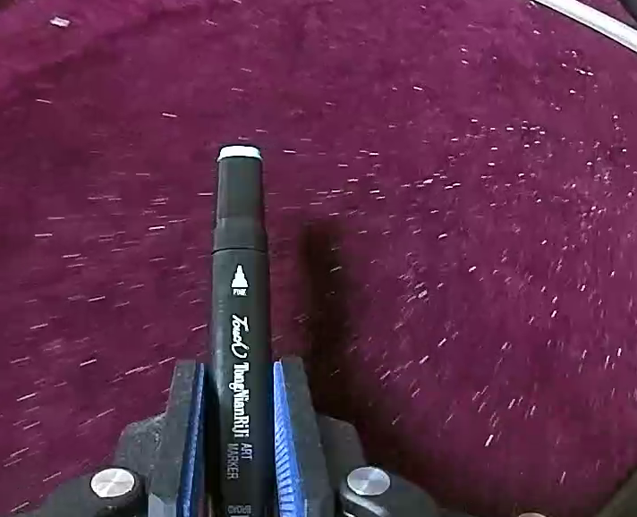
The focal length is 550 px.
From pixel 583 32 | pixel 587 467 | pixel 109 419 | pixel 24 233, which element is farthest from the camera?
pixel 583 32

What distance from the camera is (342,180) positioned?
0.20 meters

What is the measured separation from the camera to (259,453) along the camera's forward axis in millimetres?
105

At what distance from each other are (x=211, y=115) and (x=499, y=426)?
16.4 cm

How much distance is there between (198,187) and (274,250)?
1.70 inches

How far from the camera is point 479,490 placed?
133 millimetres

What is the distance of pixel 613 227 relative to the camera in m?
0.17

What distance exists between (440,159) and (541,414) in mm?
96

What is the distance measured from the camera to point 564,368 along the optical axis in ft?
0.48

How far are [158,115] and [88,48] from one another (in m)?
0.09

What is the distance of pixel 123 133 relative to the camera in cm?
22.4

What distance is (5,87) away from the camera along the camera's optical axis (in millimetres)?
262

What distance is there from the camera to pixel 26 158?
0.738 ft

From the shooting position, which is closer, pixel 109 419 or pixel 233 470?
pixel 233 470

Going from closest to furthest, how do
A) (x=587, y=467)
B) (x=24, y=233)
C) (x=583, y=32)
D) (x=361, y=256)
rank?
(x=587, y=467), (x=361, y=256), (x=24, y=233), (x=583, y=32)

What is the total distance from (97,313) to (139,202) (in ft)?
0.16

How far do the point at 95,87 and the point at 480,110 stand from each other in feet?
0.59

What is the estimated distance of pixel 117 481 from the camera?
0.248 feet

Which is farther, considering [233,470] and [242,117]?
[242,117]

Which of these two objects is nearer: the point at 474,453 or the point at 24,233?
the point at 474,453

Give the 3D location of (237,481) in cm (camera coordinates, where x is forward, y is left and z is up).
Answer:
(10.2, 1.5, -4.4)

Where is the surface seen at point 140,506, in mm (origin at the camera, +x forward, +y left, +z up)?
(74, 26, -38)

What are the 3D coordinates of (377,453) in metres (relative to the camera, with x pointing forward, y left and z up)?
(0.142, -0.017, -0.052)
